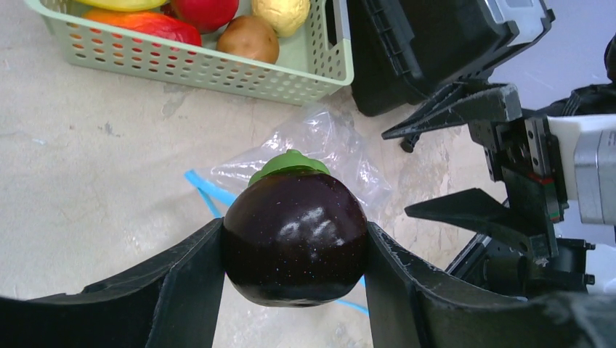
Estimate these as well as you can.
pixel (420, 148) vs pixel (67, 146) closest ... pixel (67, 146)
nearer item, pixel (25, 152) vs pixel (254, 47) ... pixel (25, 152)
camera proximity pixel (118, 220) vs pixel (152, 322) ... pixel (152, 322)
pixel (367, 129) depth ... 47.6 cm
